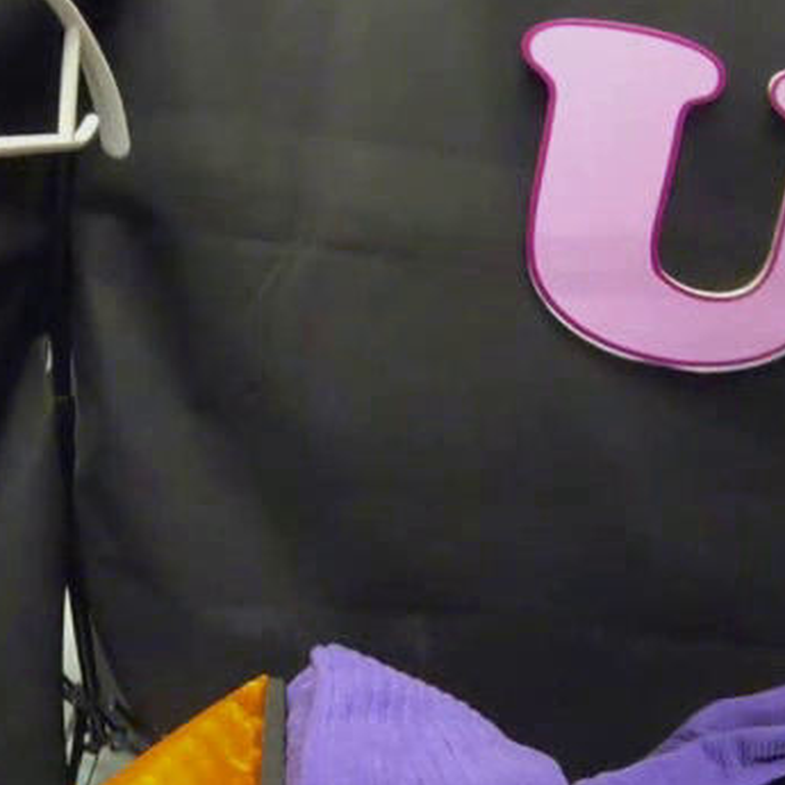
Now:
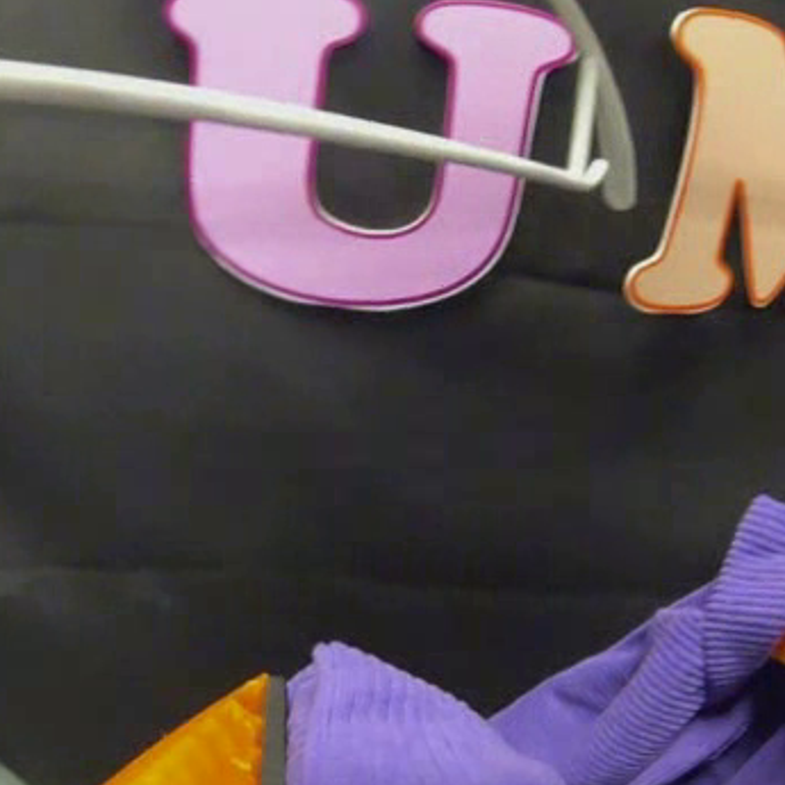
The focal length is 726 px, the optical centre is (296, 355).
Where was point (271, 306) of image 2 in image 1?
[596, 359]
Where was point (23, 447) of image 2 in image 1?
[326, 487]
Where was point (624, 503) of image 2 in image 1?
out of view
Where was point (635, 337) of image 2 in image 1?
out of view
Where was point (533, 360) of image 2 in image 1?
out of view
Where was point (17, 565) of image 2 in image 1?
[291, 606]
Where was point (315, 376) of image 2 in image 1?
[634, 433]
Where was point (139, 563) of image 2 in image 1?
[422, 610]
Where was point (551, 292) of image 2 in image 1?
out of view
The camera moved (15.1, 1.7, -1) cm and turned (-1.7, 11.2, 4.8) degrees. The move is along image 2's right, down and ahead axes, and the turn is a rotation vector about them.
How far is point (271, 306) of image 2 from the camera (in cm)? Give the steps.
Same point in image 1: (596, 359)
Lens distortion: too large to triangulate
Depth: about 57.9 cm
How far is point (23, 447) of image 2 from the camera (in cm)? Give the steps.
Same point in image 1: (326, 487)
Lens distortion: too large to triangulate
Depth: about 57.9 cm
